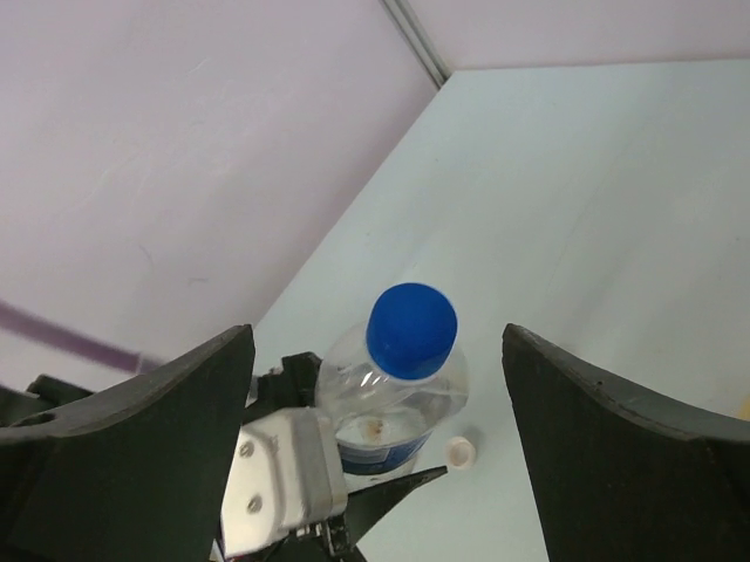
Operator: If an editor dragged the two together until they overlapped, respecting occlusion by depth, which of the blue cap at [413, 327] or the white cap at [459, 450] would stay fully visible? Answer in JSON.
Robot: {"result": "the blue cap"}
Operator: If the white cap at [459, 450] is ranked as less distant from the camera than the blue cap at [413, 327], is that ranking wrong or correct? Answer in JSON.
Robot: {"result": "wrong"}
